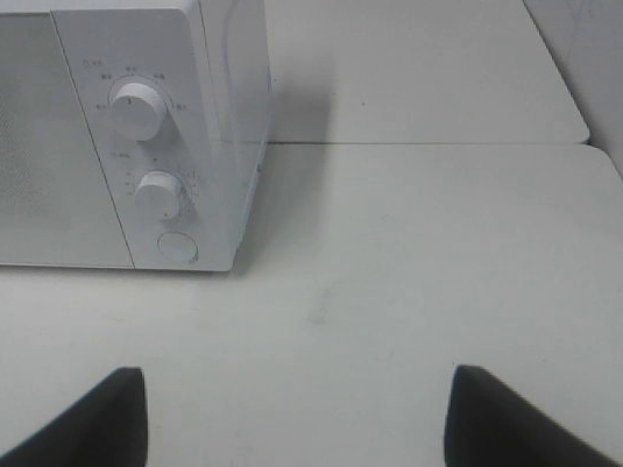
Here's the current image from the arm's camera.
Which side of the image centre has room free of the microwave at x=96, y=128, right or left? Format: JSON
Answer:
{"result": "right"}
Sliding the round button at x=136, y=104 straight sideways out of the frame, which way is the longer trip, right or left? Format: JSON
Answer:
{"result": "right"}
